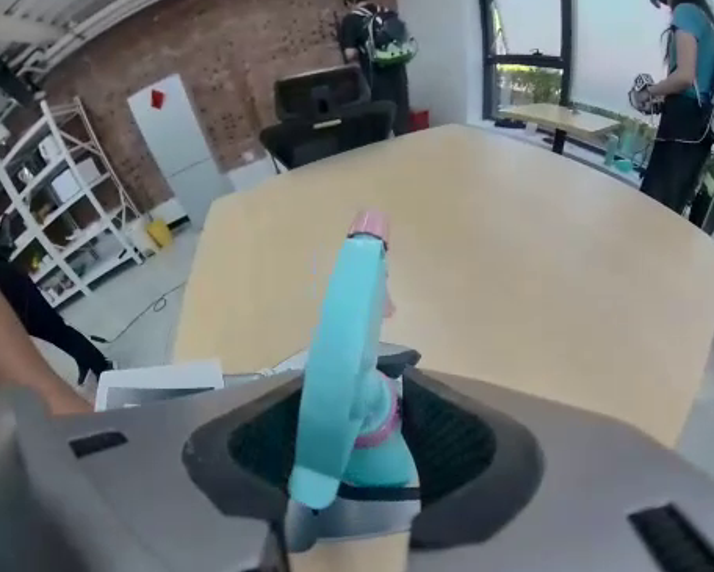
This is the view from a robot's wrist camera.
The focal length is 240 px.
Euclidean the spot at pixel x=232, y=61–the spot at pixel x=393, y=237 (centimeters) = 251.9
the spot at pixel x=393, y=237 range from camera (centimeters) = 41.4
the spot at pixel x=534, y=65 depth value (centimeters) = 106.8
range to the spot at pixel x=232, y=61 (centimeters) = 148.9
